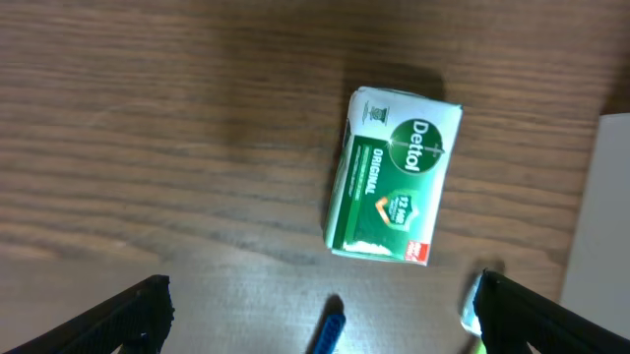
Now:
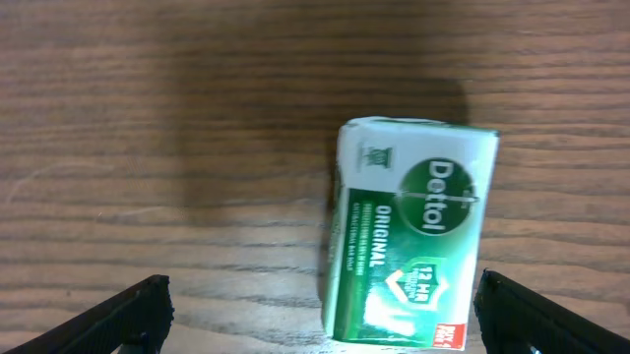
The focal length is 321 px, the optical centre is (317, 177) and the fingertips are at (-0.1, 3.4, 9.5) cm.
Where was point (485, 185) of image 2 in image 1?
[451, 144]
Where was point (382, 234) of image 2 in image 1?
[375, 170]
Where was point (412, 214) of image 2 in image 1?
[398, 157]
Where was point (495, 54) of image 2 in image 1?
[467, 55]
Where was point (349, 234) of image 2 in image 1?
[352, 169]
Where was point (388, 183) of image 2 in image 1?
[383, 133]
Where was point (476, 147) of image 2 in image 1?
[446, 114]
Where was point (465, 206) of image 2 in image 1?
[435, 155]
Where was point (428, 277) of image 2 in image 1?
[405, 205]
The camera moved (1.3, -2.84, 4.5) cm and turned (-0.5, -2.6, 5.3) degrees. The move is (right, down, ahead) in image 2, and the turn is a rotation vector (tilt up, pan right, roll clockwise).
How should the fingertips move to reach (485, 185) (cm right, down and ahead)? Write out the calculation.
Same point in image 1: (451, 144)
Lens distortion: small
Without the rotation = (451, 144) rotated by (0.5, 2.6, -5.3) degrees = (465, 127)
Shift in y = 127 - 185 = -58 px
Pixels from centre = 127 - 177 = -50 px
Depth = (focal length × move down - pixels from centre × move ahead) / shift = (321 × (-2.84) - (-50) × 4.5) / (-58) = (-911.64 - (-225)) / (-58) = -686.64 / (-58) = 11.8 cm
Right of the camera = (x - centre x) × depth / focal length = (485 - 317) × 11.8 / 321 = 6.2 cm
Down from the camera = (y - centre y) × depth / focal length = (185 - 177) × 11.8 / 321 = 0.3 cm
Offset = (right, down, depth) - fingertips = (6.2, 0.3, 11.8) - (-0.1, 3.4, 9.5) = (6.3, -3.1, 2.3) cm
Between the fingers? no
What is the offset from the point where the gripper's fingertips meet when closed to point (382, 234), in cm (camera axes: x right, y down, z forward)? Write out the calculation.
Same point in image 1: (375, 170)
Lens distortion: small
Without the rotation = (375, 170) rotated by (0.5, 2.6, -5.3) degrees = (389, 161)
Shift in y = 161 - 234 = -73 px
Pixels from centre = 161 - 177 = -16 px
Depth = (focal length × move down - pixels from centre × move ahead) / shift = (321 × (-2.84) - (-16) × 4.5) / (-73) = (-911.64 - (-72)) / (-73) = -839.64 / (-73) = 11.5 cm
Right of the camera = (x - centre x) × depth / focal length = (382 - 317) × 11.5 / 321 = 2.3 cm
Down from the camera = (y - centre y) × depth / focal length = (234 - 177) × 11.5 / 321 = 2.0 cm
Offset = (right, down, depth) - fingertips = (2.3, 2.0, 11.5) - (-0.1, 3.4, 9.5) = (2.4, -1.4, 2.0) cm
Between the fingers? no
